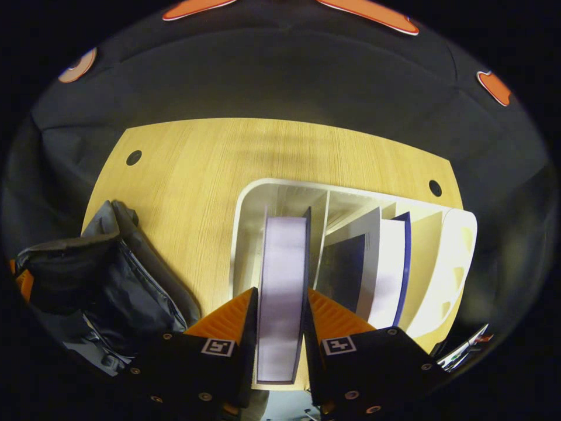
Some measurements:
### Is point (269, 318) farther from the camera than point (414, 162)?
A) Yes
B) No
B) No

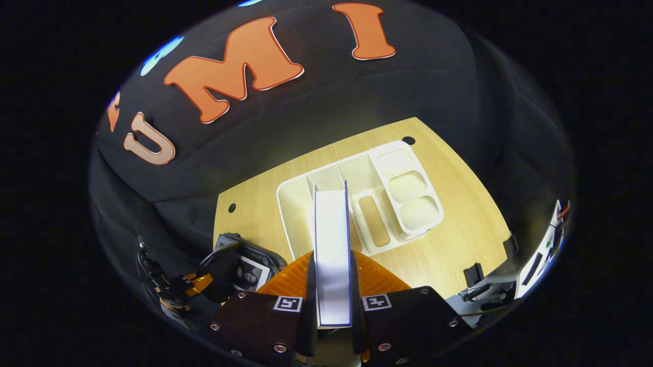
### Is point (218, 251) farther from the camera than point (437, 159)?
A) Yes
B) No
B) No

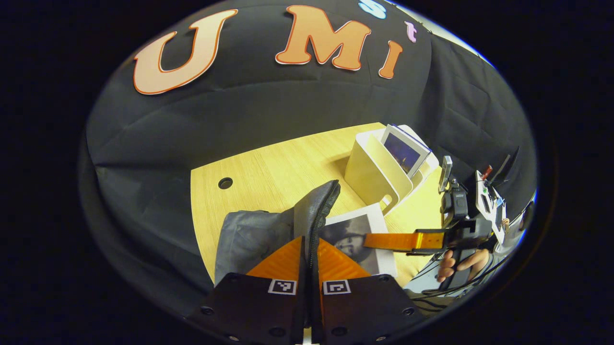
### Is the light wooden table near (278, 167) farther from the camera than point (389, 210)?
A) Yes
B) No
A) Yes

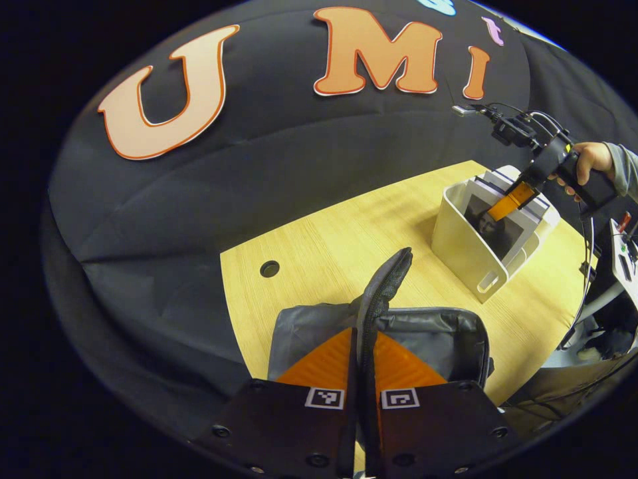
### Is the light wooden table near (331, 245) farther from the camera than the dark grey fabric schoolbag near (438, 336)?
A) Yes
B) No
A) Yes

